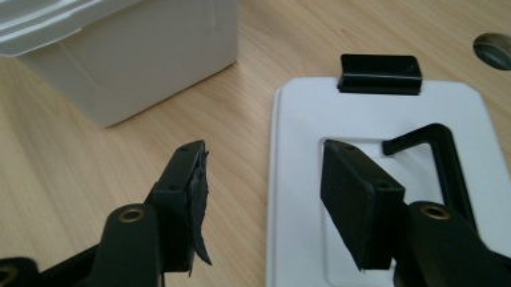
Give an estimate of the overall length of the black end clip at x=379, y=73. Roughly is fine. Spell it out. six centimetres
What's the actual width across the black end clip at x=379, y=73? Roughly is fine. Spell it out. four centimetres
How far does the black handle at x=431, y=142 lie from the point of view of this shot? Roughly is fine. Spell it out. nineteen centimetres
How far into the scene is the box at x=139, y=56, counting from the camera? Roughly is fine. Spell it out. twenty-two centimetres
